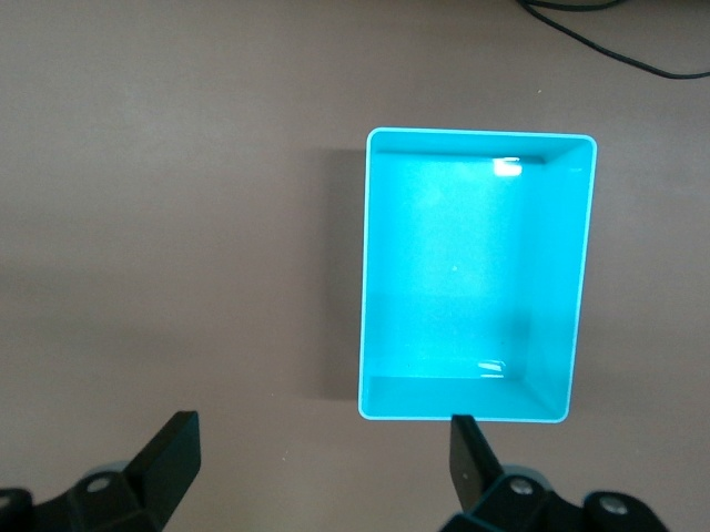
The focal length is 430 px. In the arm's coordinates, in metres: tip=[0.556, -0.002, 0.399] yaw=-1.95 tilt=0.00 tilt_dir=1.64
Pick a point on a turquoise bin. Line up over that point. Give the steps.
Turquoise bin: pixel (555, 278)
Going straight down, the gripper lands at: (346, 279)
Error right in the image ~ 0.241 m
Error up in the image ~ 0.005 m
Image right, in the arm's axes = (cos(yaw), sin(yaw)) = (cos(-1.95), sin(-1.95)) = (-0.370, -0.929)
Image up, in the arm's axes = (-sin(yaw), cos(yaw)) = (0.929, -0.370)
Move = error right * image right + error up * image up = 0.241 * (-0.370, -0.929) + 0.005 * (0.929, -0.370) = (-0.085, -0.226) m
Target = tip + move = (0.556, -0.002) + (-0.085, -0.226) = (0.471, -0.228) m
Length of the move = sqrt((-0.085)**2 + (-0.226)**2) = 0.241 m
Already lined up (within 0.02 m)? 0.241 >= 0.02, so no
